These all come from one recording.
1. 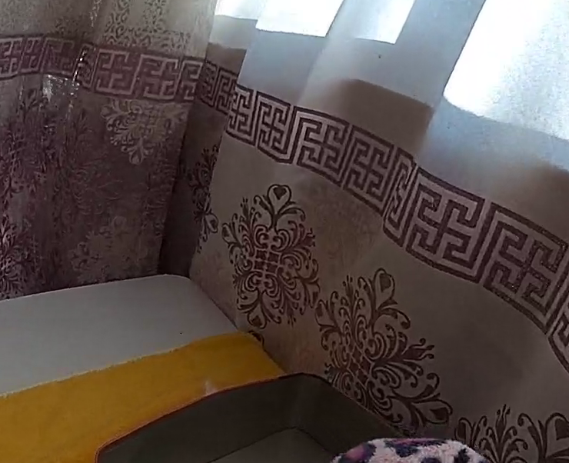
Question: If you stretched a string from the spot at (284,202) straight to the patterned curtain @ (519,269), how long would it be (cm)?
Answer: 21.5 cm.

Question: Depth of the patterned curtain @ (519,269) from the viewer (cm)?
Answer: 24.4 cm.

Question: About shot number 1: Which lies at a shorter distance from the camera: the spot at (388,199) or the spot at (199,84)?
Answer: The spot at (388,199).

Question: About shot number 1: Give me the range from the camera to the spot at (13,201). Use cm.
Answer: 53.8 cm.

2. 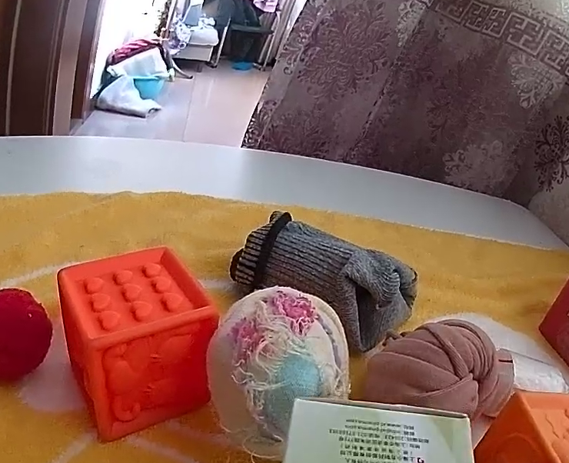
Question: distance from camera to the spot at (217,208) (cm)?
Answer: 36.7 cm.

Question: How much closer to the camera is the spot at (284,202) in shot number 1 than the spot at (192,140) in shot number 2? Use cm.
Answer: 207.4 cm.

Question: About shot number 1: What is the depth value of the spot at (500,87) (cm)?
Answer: 23.8 cm.

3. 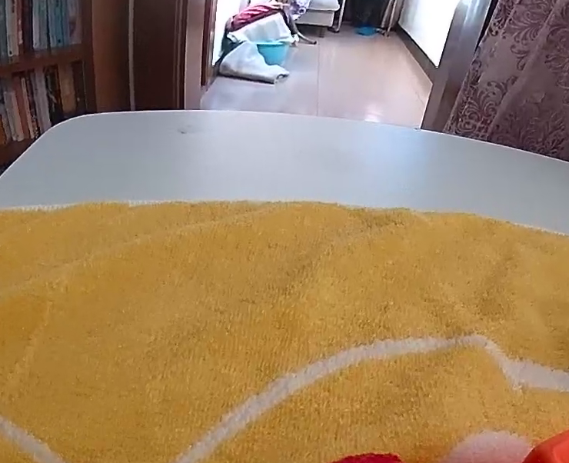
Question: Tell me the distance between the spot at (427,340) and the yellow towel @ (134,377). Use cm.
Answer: 11.1 cm.

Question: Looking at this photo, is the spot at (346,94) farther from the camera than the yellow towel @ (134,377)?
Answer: Yes.

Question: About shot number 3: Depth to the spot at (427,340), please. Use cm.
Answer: 17.5 cm.

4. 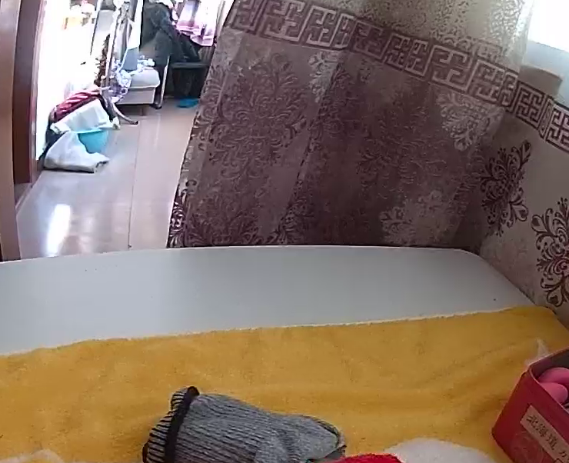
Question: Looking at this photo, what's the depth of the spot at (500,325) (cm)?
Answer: 42.7 cm.

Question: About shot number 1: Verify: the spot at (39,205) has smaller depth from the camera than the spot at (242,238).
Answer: No.

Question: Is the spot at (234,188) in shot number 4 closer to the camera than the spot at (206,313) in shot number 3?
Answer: No.

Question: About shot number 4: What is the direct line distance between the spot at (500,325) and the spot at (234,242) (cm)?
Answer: 31.2 cm.

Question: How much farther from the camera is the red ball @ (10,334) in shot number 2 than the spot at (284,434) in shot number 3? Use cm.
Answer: 3.6 cm.

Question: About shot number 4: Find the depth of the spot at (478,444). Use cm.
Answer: 27.8 cm.

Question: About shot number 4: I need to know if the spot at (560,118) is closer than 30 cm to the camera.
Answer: No.

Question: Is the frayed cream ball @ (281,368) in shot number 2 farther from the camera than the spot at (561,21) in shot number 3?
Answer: No.

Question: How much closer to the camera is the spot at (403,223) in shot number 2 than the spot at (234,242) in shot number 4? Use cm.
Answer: 12.3 cm.

